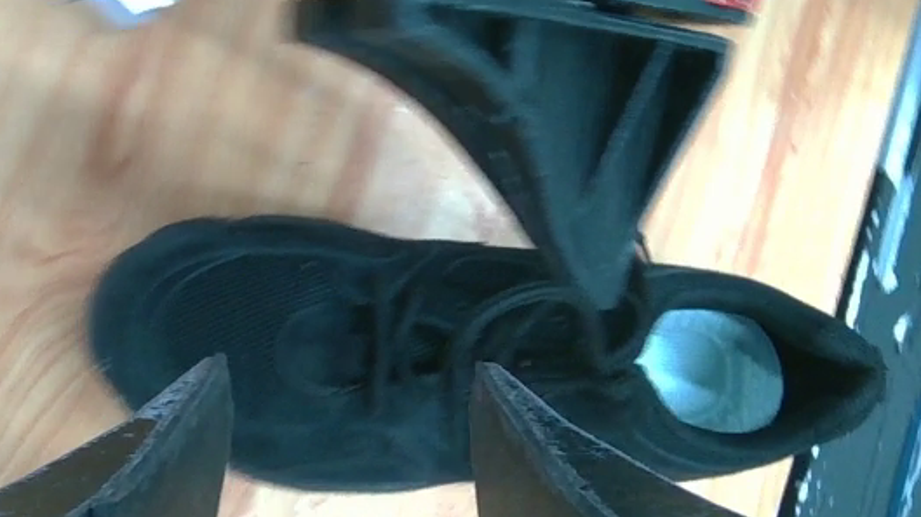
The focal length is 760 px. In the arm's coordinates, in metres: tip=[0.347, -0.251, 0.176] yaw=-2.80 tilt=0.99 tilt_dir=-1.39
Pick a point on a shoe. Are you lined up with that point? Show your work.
Shoe: at (350, 315)
Where the gripper would land if it went straight down: (280, 364)
Error right in the image ≈ 0.022 m
Error up in the image ≈ 0.015 m
Image right, in the arm's axes = (cos(yaw), sin(yaw)) = (cos(-2.80), sin(-2.80)) = (-0.942, -0.335)
Image up, in the arm's axes = (-sin(yaw), cos(yaw)) = (0.335, -0.942)
Move = error right × image right + error up × image up = 0.022 × (-0.942, -0.335) + 0.015 × (0.335, -0.942) = (-0.016, -0.021) m
Target = tip + move = (0.347, -0.251) + (-0.016, -0.021) = (0.331, -0.272) m
Length of the move = √((-0.016)² + (-0.021)²) = 0.026 m
Lined up (within 0.02 m)? 0.026 ≥ 0.02, so no
